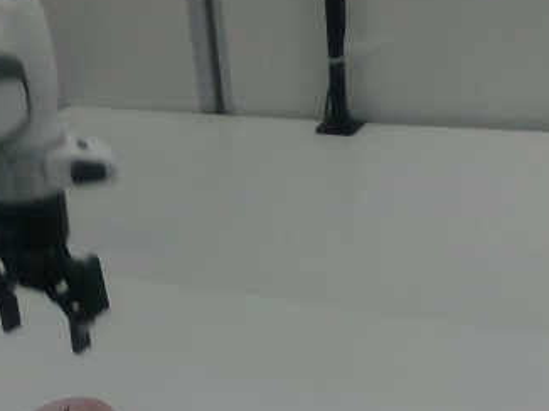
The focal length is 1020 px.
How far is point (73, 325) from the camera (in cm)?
98.2
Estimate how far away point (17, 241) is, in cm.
93.5
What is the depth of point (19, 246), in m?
0.94
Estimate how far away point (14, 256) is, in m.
0.98
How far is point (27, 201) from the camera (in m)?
0.94
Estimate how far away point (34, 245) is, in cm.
93.8
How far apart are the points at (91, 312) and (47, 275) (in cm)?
5.6
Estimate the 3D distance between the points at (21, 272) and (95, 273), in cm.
8.0
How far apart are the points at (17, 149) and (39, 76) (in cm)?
6.4
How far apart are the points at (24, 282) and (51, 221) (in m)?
0.08
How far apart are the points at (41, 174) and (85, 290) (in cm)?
11.5
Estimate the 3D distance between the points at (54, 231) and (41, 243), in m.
0.02
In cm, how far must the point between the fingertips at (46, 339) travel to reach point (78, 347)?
5.1
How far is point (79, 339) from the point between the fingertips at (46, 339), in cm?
5.5
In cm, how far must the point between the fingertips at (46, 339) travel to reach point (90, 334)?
6.0
